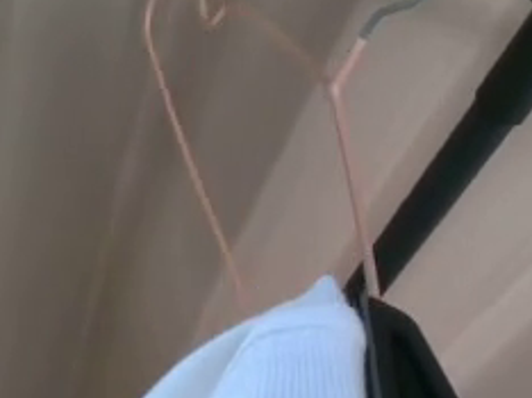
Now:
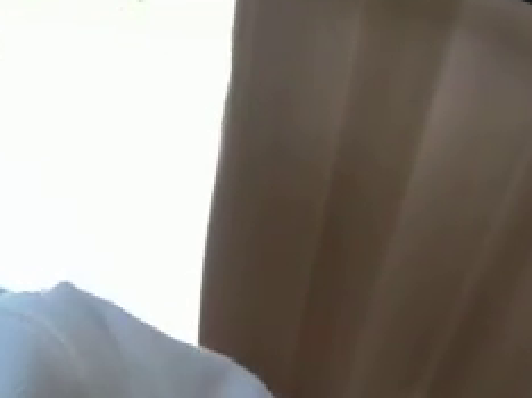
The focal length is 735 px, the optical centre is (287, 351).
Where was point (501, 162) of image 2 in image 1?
[131, 22]
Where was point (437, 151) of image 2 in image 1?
[46, 2]
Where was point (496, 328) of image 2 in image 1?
[156, 227]
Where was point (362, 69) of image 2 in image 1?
out of view
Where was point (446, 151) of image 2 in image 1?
[58, 3]
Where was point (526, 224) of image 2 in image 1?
[172, 102]
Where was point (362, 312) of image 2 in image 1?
out of view
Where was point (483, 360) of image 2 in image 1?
[147, 263]
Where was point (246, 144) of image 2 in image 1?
out of view
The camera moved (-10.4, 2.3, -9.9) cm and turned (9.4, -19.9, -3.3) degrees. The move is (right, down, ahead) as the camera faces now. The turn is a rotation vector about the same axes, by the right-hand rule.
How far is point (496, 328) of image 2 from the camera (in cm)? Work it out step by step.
Match in image 1: (156, 227)
Lens distortion: small
Without the rotation = (156, 227) rotated by (-9.4, 19.9, 3.3) degrees = (418, 350)
Disparity in x = 418 - 496 = -78 px
Pixels from centre = 418 - 287 = 131 px
Depth = (focal length * move right - pixels from centre * move ahead) / disparity = (735 * (-10.4) - 131 * (-9.9)) / (-78) = (-7644 - (-1296.9)) / (-78) = -6347.1 / (-78) = 81.4 cm
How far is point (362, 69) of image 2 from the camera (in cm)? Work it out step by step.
Match in image 1: out of view, so can't triangulate
Depth ~ 65.4 cm
